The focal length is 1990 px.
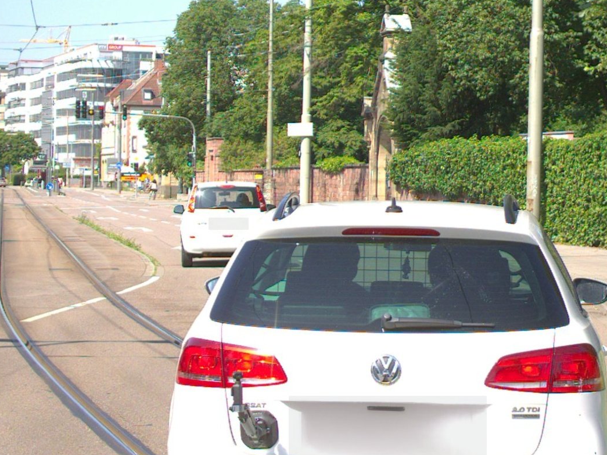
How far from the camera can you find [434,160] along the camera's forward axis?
6018 centimetres

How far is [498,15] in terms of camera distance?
56.0 metres

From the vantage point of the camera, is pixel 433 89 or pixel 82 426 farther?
pixel 433 89

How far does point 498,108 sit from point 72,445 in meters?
49.0

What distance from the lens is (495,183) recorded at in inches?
1997

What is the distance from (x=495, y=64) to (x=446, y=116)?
4.39 metres

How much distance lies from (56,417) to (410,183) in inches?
1921

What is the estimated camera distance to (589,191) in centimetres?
4354

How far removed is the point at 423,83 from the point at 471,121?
186 cm

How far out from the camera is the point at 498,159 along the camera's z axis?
168 feet

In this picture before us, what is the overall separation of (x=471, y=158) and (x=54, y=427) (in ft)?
134

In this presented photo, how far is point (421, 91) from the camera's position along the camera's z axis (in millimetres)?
61947

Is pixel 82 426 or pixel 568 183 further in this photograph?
pixel 568 183

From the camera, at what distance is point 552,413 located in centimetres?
663

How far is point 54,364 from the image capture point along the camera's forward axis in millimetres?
17098

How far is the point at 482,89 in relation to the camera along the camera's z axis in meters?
57.7

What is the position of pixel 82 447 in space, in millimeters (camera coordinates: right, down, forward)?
(-1296, 1283, 11755)

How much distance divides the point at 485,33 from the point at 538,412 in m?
49.7

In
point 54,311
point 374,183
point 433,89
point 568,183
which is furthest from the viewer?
point 374,183

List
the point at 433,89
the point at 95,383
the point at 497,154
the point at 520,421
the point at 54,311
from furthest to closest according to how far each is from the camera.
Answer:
the point at 433,89 → the point at 497,154 → the point at 54,311 → the point at 95,383 → the point at 520,421

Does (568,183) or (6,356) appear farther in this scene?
(568,183)

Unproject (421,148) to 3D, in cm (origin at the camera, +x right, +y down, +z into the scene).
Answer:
(374, -250, 6321)

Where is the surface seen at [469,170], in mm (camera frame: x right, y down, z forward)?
(4457, -1521, 53283)
